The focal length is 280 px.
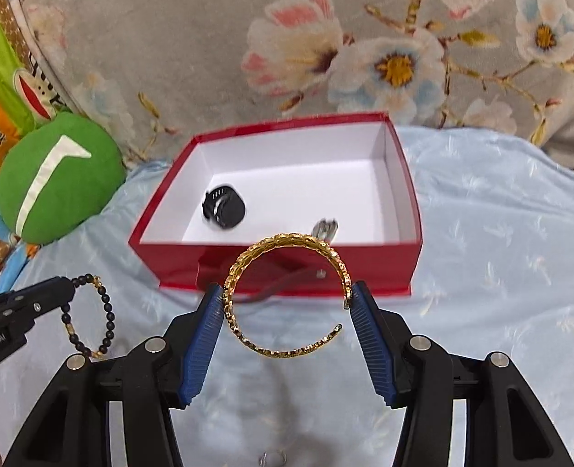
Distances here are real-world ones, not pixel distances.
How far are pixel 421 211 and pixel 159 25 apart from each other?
52.3 centimetres

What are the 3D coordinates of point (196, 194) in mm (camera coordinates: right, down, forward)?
(-154, -66, 464)

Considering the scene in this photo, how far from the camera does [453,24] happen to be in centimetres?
29.6

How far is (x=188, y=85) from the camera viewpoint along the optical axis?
1.493 ft

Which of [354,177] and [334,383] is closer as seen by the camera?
[334,383]

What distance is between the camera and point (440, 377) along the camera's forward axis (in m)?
0.057

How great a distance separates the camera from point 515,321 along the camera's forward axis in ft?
0.758

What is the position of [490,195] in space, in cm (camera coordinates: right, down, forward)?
(31.7, -5.5, 35.9)

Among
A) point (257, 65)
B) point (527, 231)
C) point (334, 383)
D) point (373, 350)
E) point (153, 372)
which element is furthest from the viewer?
point (257, 65)

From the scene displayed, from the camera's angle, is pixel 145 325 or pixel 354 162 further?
pixel 354 162

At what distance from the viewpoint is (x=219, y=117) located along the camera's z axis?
20.40 inches

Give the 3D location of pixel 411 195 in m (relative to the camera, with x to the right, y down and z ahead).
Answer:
(0.130, -0.038, 0.277)

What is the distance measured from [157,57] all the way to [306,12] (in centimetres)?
27.5

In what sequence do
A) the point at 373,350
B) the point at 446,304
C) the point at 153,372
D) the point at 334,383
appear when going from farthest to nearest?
1. the point at 446,304
2. the point at 334,383
3. the point at 373,350
4. the point at 153,372

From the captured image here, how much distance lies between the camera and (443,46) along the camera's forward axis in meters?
0.335

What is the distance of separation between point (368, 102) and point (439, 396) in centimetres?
50.0

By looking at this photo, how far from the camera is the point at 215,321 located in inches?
4.10

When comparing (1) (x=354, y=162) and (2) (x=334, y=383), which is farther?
(1) (x=354, y=162)

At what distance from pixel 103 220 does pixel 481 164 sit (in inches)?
28.72

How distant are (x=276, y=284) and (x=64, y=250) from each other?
1.652 ft

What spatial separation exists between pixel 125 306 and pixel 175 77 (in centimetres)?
40.2

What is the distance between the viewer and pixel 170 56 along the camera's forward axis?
0.403 meters

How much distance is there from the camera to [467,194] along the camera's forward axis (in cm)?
37.2
